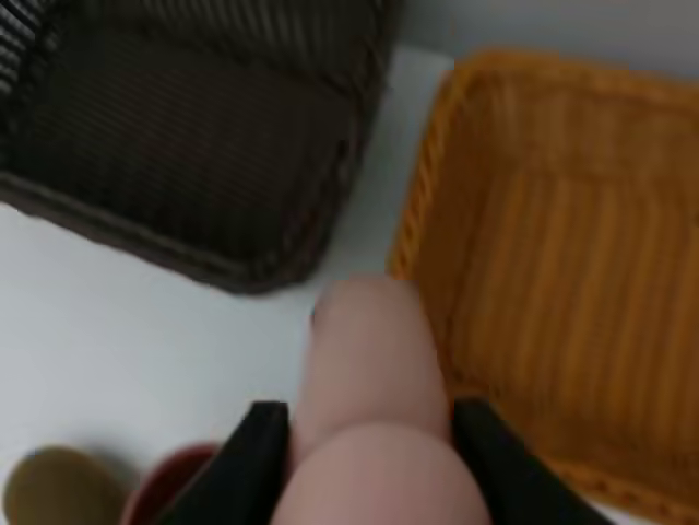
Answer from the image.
viewer distance to pixel x=78, y=35 = 48.9 cm
depth reading for pixel x=509, y=56 = 36.2 cm
depth reading for pixel x=599, y=238 = 39.0 cm
pixel x=572, y=24 range from camera = 37.9 cm
pixel x=252, y=330 observed depth = 39.8 cm
